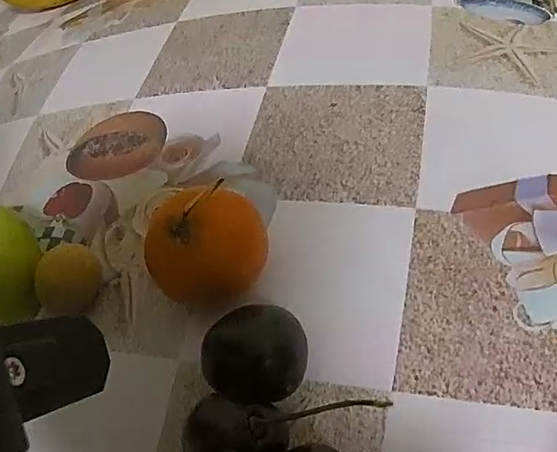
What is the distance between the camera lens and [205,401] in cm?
11.9

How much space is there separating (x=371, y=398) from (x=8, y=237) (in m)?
0.136

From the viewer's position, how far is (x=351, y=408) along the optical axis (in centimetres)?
13.0

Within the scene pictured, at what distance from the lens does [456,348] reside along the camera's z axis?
13.2 cm

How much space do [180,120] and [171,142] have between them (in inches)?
0.49

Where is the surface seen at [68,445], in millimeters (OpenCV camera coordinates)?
(-71, 68, 145)

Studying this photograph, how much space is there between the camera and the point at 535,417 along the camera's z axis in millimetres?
116

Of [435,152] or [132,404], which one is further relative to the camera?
[435,152]

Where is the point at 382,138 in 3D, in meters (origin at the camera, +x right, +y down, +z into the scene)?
(0.037, -0.033, 0.181)

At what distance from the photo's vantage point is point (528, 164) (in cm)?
16.1

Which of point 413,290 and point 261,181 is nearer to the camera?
point 413,290

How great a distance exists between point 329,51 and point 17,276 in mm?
156

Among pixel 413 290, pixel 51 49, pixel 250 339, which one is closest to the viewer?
pixel 250 339

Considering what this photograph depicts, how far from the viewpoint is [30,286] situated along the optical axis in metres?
0.165

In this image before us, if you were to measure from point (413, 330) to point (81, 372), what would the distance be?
9.0cm

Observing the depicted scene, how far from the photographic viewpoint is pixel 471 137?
0.566ft

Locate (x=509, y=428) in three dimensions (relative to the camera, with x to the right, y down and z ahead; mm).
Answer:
(62, 51, 116)

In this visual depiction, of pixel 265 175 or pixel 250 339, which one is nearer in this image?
pixel 250 339

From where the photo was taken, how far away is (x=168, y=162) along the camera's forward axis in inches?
7.98

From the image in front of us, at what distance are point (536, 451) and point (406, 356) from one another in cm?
4.5

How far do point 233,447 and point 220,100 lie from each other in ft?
0.496

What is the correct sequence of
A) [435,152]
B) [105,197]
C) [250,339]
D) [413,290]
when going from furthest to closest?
[105,197]
[435,152]
[413,290]
[250,339]

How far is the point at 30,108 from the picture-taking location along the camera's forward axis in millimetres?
265
